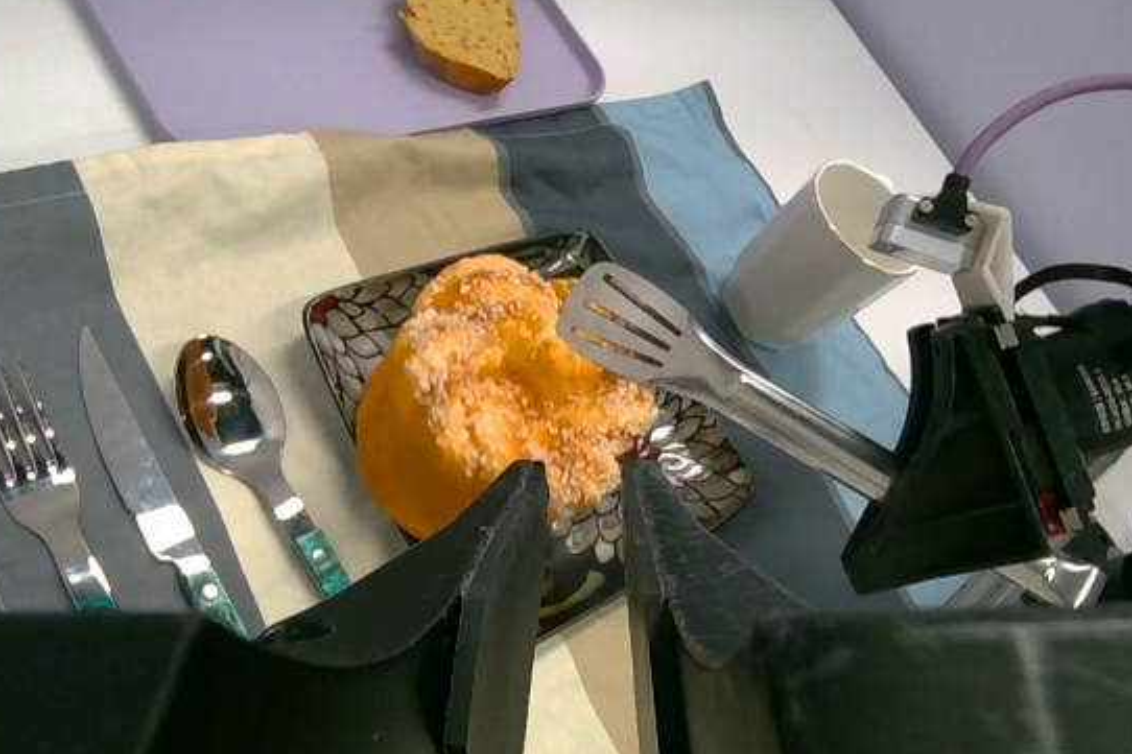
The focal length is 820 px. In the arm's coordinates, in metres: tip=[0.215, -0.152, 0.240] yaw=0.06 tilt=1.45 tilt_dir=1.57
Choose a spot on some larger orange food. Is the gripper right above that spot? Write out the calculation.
Larger orange food: at (477, 389)
Spot straight below the gripper: (334, 695)
Gap right in the picture ≈ 0.019 m
Gap up in the picture ≈ 0.096 m
Picture right, in the arm's axes = (cos(yaw), sin(yaw)) = (cos(0.06), sin(0.06)) = (0.998, 0.060)
Picture up, in the arm's axes = (-sin(yaw), cos(yaw)) = (-0.060, 0.998)
Move = gap right × picture right + gap up × picture up = 0.019 × (0.998, 0.060) + 0.096 × (-0.060, 0.998) = (0.013, 0.097) m
Target = tip + move = (0.215, -0.152) + (0.013, 0.097) = (0.228, -0.055) m
Length of the move = √(0.013² + 0.097²) = 0.098 m
Lined up (within 0.02 m)? 0.098 ≥ 0.02, so no
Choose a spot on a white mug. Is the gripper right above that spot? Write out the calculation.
White mug: at (807, 270)
Spot straight below the gripper: (334, 695)
Gap right in the picture ≈ 0.216 m
Gap up in the picture ≈ 0.241 m
Picture right, in the arm's axes = (cos(yaw), sin(yaw)) = (cos(0.06), sin(0.06)) = (0.998, 0.060)
Picture up, in the arm's axes = (-sin(yaw), cos(yaw)) = (-0.060, 0.998)
Move = gap right × picture right + gap up × picture up = 0.216 × (0.998, 0.060) + 0.241 × (-0.060, 0.998) = (0.201, 0.253) m
Target = tip + move = (0.215, -0.152) + (0.201, 0.253) = (0.416, 0.101) m
Length of the move = √(0.201² + 0.253²) = 0.323 m
Lined up (within 0.02 m)? 0.323 ≥ 0.02, so no
